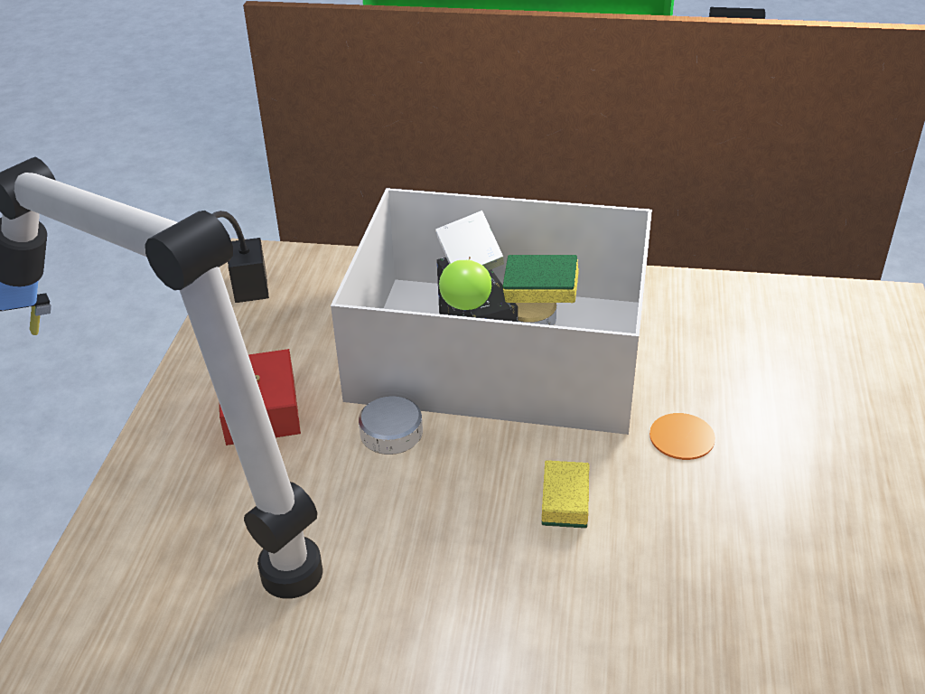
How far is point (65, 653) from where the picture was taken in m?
1.182

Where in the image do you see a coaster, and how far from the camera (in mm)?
(682, 436), 1422 mm

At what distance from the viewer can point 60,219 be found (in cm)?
117.6

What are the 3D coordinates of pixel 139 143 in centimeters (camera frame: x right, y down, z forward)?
(-118.5, -74.7, 389.4)

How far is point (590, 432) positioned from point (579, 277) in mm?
306

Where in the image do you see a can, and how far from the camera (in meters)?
(390, 425), 1.406 meters

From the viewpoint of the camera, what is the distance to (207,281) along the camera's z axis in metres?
1.013

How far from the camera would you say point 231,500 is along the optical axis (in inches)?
53.38

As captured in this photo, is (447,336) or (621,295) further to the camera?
(621,295)

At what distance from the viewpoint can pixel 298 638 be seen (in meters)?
1.191

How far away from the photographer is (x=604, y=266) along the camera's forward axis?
1624mm

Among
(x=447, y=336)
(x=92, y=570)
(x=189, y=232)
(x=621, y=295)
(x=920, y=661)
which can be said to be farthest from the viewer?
(x=621, y=295)

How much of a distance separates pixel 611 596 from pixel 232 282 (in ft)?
2.580

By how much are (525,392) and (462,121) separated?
68.0 cm

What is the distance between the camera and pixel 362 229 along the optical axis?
208.8cm

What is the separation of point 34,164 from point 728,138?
1145mm

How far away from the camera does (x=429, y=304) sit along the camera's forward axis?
1.662 metres

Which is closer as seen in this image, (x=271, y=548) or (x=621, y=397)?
(x=271, y=548)

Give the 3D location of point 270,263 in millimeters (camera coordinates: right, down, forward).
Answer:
(-320, -139, 1766)
